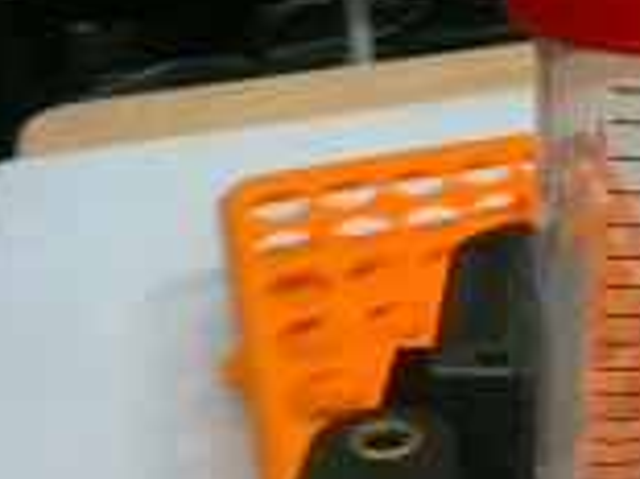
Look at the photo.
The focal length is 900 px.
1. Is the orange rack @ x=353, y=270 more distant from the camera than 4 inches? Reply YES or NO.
YES
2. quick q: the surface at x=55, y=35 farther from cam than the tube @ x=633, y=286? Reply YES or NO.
YES
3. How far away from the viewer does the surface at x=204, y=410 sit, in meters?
Approximately 0.292 meters.
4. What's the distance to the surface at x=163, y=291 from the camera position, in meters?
Somewhere near 0.345 meters.
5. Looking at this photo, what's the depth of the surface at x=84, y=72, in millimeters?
The camera is 2049 millimeters from the surface at x=84, y=72.
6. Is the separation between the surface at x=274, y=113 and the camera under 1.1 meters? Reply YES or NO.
YES
